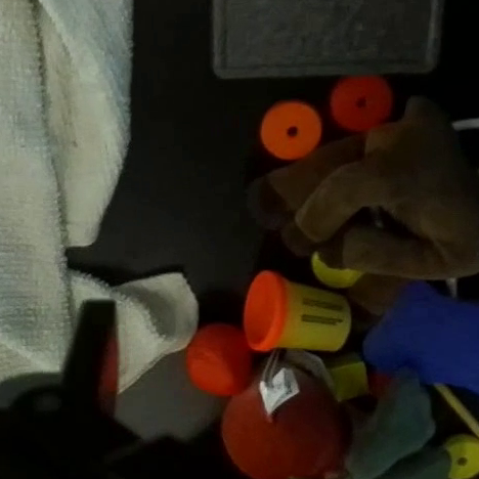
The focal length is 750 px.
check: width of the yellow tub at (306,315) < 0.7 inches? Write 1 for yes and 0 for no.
0
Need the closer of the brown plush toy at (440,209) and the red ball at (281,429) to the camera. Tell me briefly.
The brown plush toy sits closer.
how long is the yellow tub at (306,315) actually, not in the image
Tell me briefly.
It's about 2.6 inches long.
